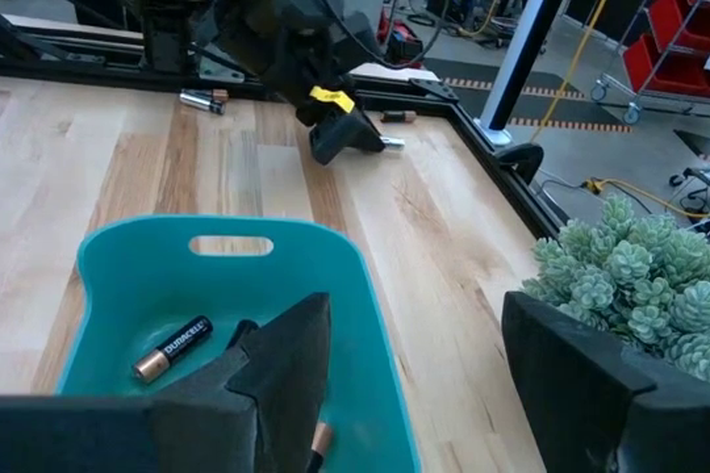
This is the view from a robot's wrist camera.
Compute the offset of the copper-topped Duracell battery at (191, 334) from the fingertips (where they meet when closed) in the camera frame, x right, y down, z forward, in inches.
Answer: (-4.7, 1.5, 5.7)
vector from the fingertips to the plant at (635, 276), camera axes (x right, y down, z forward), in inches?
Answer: (4.8, 0.0, 4.1)
